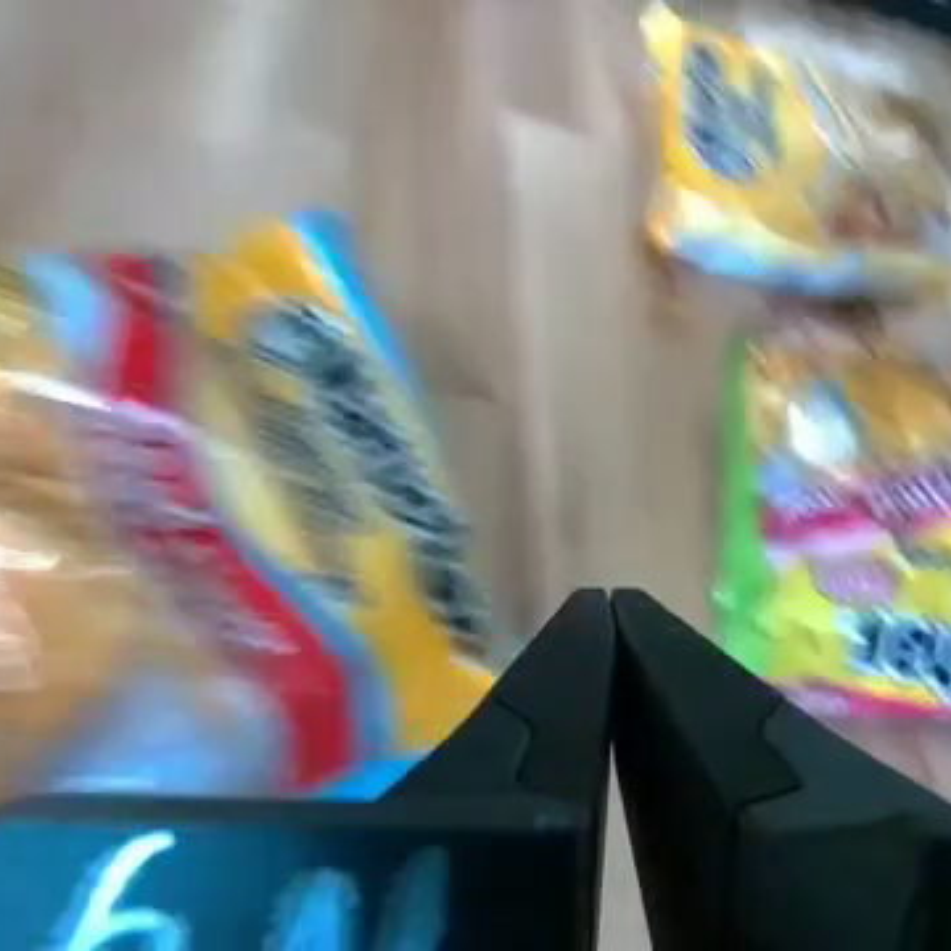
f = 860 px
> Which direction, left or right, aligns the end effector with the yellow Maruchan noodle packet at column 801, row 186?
right
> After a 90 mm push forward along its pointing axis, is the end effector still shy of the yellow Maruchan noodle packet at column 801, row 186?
yes
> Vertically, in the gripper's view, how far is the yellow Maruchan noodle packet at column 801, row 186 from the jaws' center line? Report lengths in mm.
51 up
